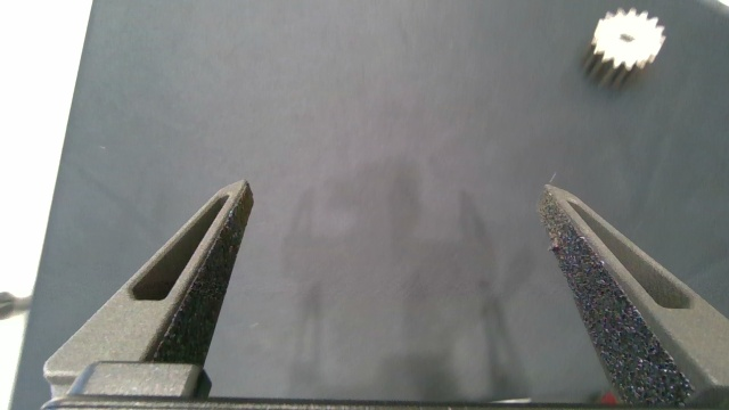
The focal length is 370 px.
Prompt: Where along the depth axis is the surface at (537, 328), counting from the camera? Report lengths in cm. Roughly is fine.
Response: Approximately 21 centimetres.

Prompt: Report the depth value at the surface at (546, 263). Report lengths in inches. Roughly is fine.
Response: It's 9 inches away.

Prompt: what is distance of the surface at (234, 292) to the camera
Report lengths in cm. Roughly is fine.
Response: It's about 24 centimetres away.

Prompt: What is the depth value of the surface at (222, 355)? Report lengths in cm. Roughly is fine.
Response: The surface at (222, 355) sits about 22 centimetres away.

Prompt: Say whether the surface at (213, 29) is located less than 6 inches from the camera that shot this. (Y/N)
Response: N

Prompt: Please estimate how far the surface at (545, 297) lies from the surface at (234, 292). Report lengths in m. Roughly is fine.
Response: About 0.19 metres.

